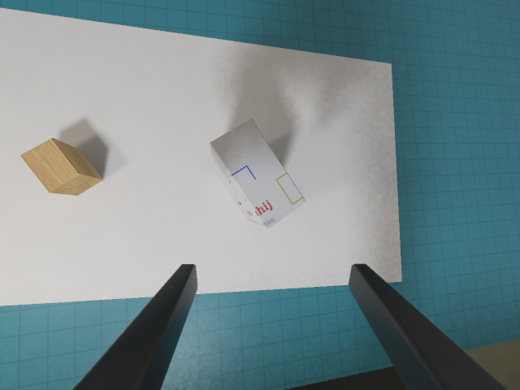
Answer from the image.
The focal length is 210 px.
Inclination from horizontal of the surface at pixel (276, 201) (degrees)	0 deg
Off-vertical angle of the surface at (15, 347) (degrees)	90 deg
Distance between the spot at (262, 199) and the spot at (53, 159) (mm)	209 millimeters
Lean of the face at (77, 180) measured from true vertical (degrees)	1 deg
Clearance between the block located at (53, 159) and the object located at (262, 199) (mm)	128 millimeters
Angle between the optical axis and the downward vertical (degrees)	11 deg
